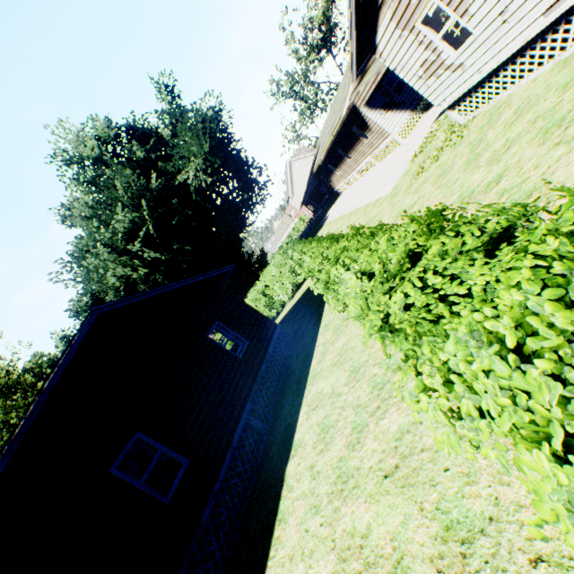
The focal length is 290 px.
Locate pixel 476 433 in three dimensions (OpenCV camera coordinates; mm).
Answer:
(883, 683, 1336)

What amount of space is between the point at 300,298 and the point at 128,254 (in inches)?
706

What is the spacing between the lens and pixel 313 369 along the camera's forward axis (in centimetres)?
947

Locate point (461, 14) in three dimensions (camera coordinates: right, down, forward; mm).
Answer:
(4646, -7250, 7645)

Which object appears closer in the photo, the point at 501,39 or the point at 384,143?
the point at 501,39

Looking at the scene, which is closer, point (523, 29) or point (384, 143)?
point (523, 29)

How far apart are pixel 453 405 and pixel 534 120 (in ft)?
22.8

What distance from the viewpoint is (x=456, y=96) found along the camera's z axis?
988cm

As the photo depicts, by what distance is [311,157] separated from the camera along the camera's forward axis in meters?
59.2

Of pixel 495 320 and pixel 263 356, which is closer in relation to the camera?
pixel 495 320

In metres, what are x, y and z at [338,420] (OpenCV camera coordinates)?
(1.14, 2.94, 6.34)

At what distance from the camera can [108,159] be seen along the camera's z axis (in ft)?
97.2

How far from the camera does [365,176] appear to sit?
27.2 m

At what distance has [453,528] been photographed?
10.2ft

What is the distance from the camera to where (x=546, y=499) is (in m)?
1.01

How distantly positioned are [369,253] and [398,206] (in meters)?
9.11

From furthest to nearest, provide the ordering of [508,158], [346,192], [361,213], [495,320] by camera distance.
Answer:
[346,192] → [361,213] → [508,158] → [495,320]

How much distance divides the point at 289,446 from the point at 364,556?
4034 millimetres

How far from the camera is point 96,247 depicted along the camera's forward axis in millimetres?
23953

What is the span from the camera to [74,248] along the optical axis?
23.0 m

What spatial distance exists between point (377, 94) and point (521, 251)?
21381 mm

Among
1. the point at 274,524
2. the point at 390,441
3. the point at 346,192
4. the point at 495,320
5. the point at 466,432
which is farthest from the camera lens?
the point at 346,192

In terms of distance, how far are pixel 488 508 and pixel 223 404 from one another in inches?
306
